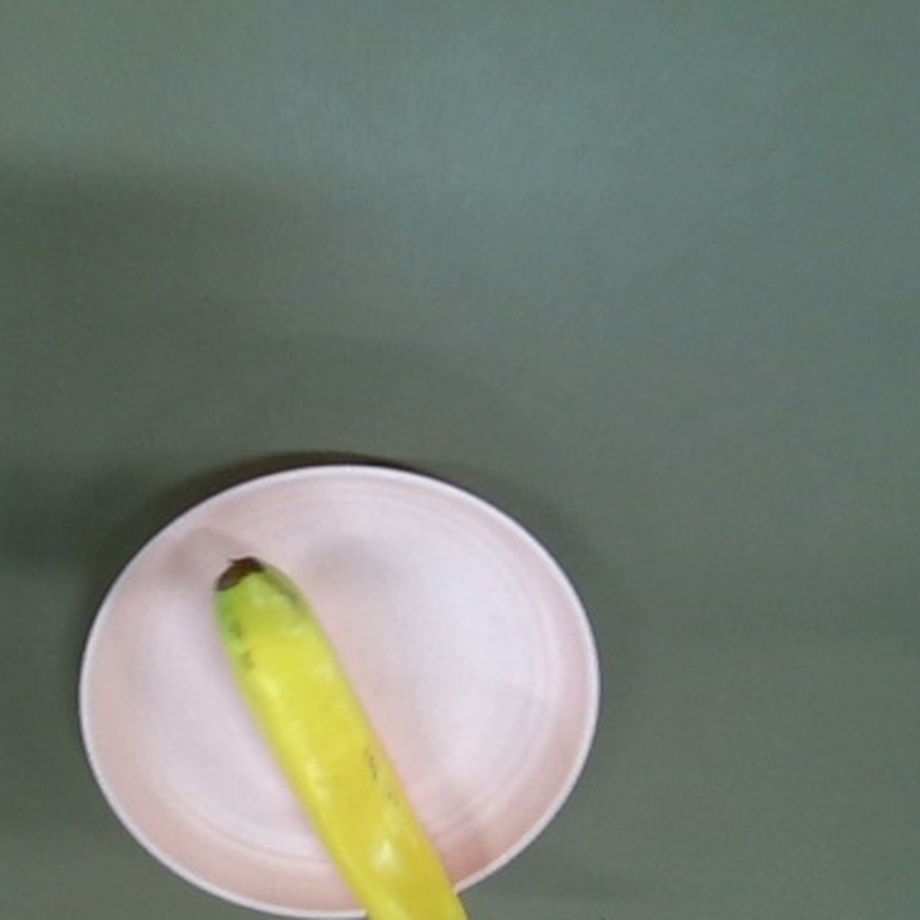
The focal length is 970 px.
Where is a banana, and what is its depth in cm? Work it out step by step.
Location: (337, 769)
Edge pixels: (314, 831), (403, 786)
Apparent span = sqrt((403 - 314)^2 + (831 - 786)^2) = 100 px
True span: about 3.8 cm
Distance from the camera = focal length * true span / apparent span = 970 * 3.8 / 100 = 36.9 cm
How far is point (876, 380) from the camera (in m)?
0.35
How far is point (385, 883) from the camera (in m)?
0.37
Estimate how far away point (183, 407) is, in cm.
34.3
